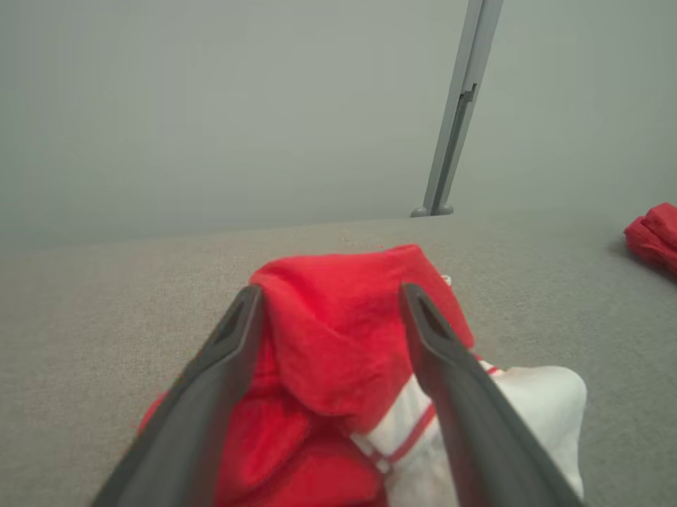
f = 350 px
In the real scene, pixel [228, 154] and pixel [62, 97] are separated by 10.0in, point to point.
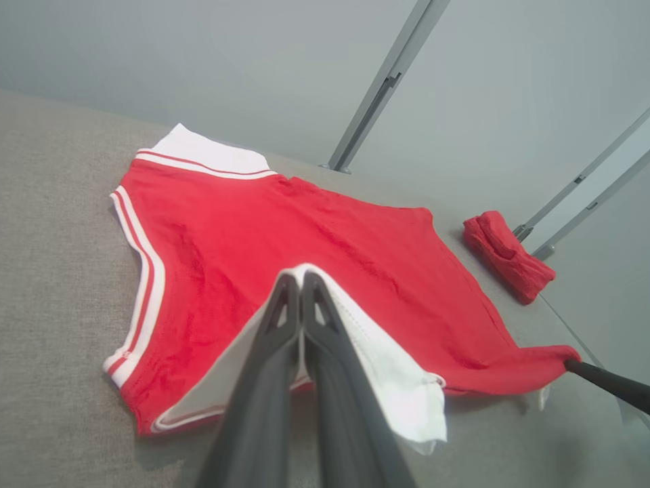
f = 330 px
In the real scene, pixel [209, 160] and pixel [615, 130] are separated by 56.1in, point to point.
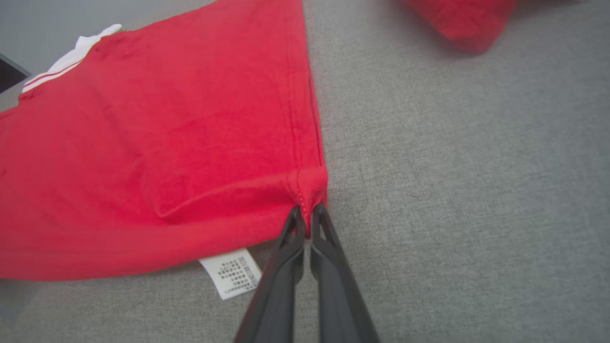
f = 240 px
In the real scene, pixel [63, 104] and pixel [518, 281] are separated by 16.0in, point to point.
